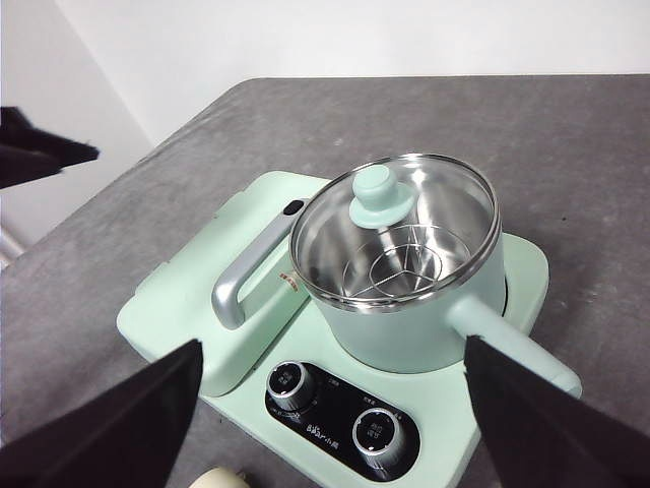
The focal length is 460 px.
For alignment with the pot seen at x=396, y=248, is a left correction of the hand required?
No.
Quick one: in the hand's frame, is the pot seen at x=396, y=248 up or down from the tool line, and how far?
Down 0.065 m.
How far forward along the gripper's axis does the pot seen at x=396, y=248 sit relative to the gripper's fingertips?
0.236 m.
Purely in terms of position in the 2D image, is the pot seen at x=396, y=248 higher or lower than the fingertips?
Higher.
